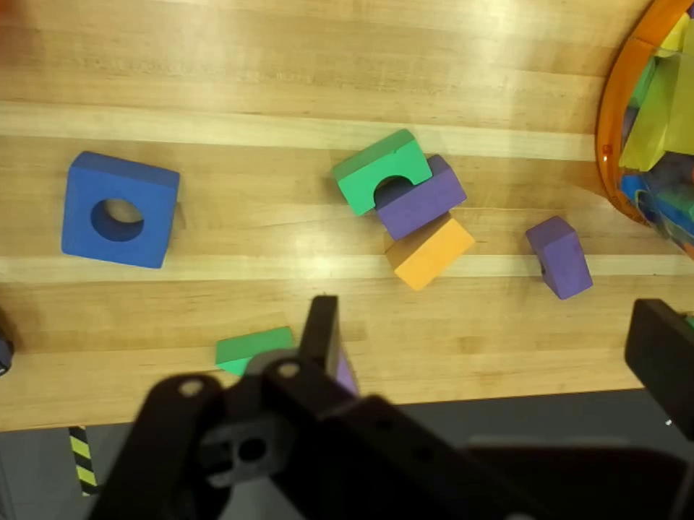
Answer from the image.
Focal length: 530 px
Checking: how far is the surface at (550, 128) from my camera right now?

48.0 cm

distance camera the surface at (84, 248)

44.0 cm

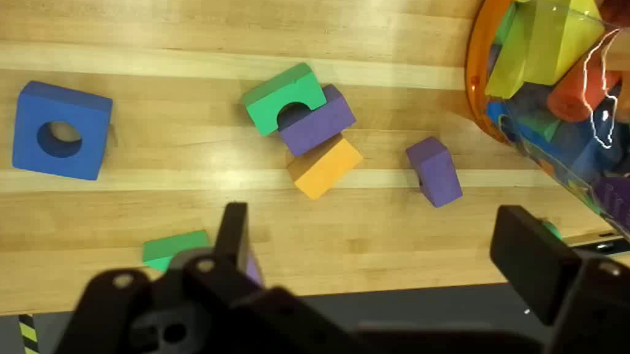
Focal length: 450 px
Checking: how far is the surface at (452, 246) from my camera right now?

65.0 cm

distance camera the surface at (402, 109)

52.0 cm

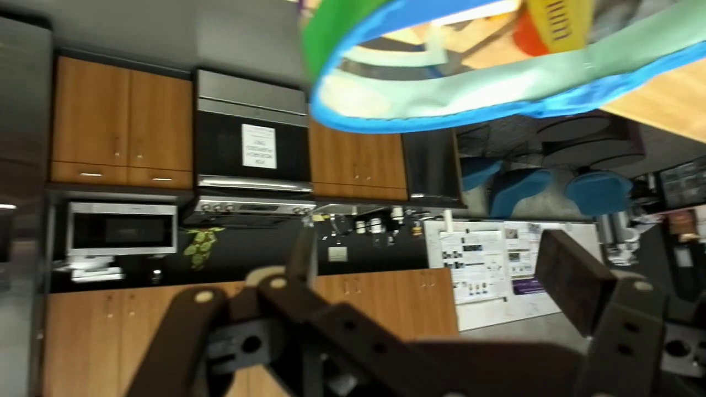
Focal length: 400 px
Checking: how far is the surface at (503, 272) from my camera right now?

410.7 cm

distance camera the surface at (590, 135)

320.3 cm

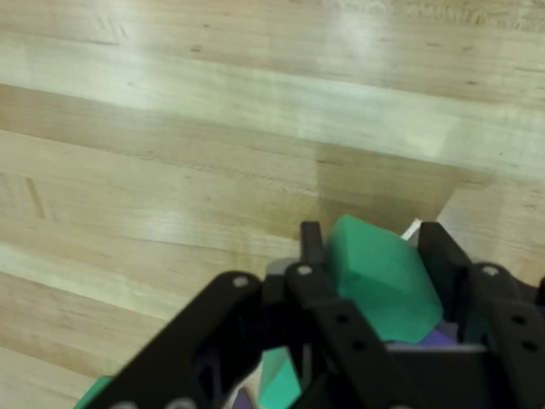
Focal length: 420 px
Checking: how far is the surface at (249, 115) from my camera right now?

18.5 cm

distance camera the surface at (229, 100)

18.5 cm

